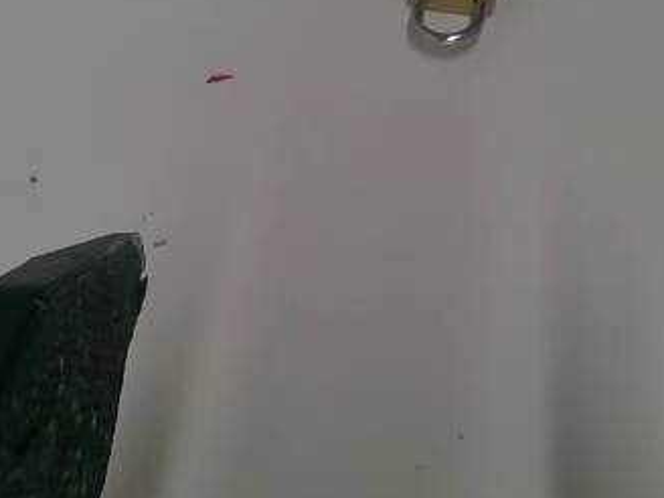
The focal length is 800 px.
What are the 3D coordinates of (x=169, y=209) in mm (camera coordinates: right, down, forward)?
(-36, -9, 179)

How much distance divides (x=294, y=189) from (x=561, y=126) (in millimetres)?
64

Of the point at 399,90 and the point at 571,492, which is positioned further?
the point at 399,90

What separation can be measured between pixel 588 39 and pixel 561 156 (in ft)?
0.129

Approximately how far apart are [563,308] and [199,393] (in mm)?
74

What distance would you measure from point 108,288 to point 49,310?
0.016 meters

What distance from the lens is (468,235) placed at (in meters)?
0.171

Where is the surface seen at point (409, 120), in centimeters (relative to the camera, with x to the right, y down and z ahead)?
(1.9, -3.1, 18.7)

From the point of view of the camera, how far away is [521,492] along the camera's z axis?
14.4 cm

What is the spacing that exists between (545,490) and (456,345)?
0.103 ft

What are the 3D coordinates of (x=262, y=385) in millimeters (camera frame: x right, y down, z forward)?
(-13, 26, 158)

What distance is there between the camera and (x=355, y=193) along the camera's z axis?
178mm

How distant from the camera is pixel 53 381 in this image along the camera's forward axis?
0.249 feet

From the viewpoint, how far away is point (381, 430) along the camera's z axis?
0.152 m

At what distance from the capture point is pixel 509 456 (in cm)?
14.7

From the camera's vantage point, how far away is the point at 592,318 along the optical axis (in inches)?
6.25

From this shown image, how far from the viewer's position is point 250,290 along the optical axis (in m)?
0.168

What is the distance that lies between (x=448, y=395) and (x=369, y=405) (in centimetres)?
1.5

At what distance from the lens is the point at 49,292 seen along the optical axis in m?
0.077
